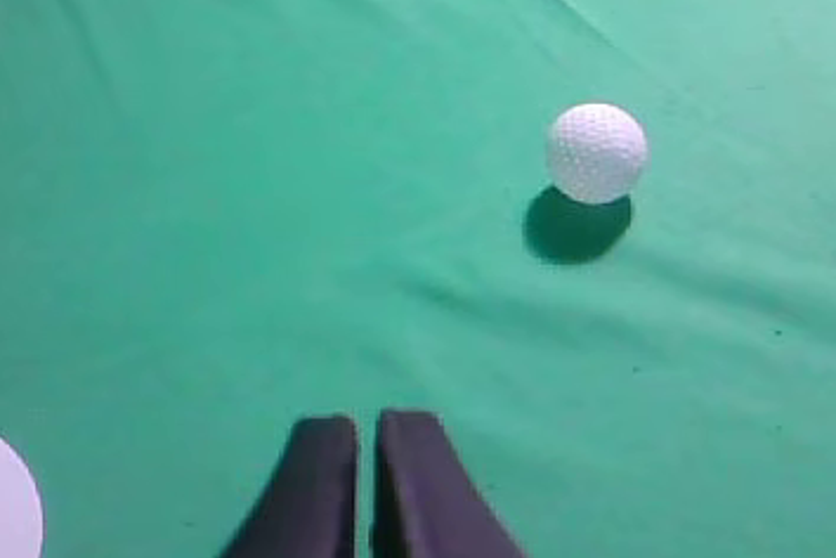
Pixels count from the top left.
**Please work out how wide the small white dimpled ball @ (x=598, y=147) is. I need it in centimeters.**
3.8 centimeters

